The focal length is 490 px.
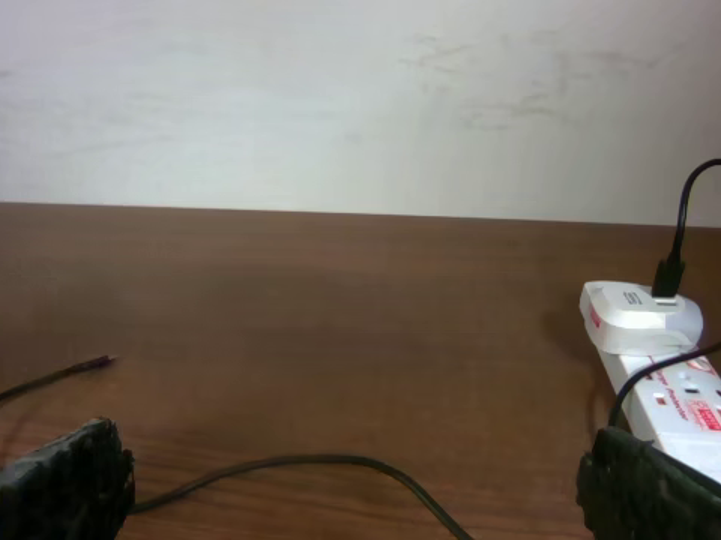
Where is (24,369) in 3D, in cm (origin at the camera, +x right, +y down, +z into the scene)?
(-26.0, 7.8, 37.4)

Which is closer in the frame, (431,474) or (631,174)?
(431,474)

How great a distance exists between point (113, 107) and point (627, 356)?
2.041ft

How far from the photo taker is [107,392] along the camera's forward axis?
35.2 centimetres

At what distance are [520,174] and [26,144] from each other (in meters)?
0.65

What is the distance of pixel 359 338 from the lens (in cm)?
40.4

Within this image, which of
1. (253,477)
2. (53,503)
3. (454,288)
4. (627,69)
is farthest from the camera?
(627,69)

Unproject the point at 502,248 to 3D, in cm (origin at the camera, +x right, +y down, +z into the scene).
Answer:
(15.9, -2.4, 54.7)

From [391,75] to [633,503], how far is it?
53.8cm

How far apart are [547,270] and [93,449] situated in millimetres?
481

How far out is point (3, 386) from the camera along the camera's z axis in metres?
0.36

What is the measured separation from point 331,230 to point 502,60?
270 millimetres

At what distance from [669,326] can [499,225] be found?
290 millimetres

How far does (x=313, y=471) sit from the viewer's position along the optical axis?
0.29 meters

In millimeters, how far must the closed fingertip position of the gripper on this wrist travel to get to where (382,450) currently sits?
224

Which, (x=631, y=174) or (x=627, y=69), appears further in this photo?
(x=631, y=174)

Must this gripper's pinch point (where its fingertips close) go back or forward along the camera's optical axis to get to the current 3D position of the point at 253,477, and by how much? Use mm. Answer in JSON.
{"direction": "forward", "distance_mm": 193}

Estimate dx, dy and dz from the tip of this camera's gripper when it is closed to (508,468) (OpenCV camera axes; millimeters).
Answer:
(89, 85, 196)

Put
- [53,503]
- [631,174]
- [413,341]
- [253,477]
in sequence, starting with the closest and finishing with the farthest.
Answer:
[53,503] < [253,477] < [413,341] < [631,174]

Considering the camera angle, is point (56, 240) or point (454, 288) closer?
point (454, 288)

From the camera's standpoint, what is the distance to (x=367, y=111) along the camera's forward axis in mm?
574

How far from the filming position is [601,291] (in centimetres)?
35.6

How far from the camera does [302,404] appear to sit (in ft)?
1.11

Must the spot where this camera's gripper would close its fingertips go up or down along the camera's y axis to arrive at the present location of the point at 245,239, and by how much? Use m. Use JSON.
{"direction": "up", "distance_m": 0.071}

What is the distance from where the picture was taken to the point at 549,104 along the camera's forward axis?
547 mm

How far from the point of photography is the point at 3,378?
1.195ft

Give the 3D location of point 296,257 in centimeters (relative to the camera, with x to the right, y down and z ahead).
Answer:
(-7.0, -1.4, 53.4)
